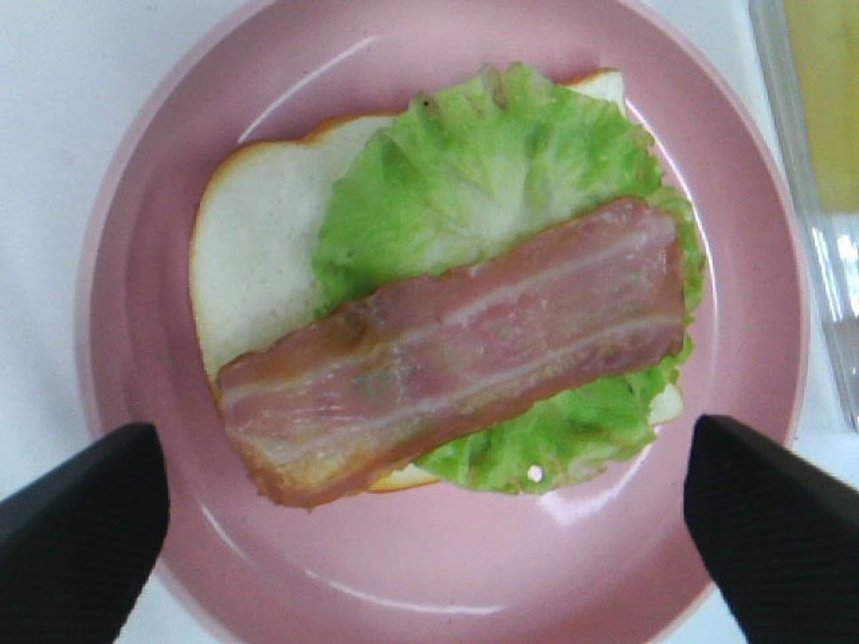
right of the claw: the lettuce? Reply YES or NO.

YES.

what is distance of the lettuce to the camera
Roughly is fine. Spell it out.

Eighteen centimetres.

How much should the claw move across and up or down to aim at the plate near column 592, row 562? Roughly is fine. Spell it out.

Five centimetres to the right and eight centimetres down.

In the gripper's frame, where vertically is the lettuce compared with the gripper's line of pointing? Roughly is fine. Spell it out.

Four centimetres up.

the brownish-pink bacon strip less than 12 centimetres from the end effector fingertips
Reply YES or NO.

YES.

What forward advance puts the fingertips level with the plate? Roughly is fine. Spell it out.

Seven centimetres.

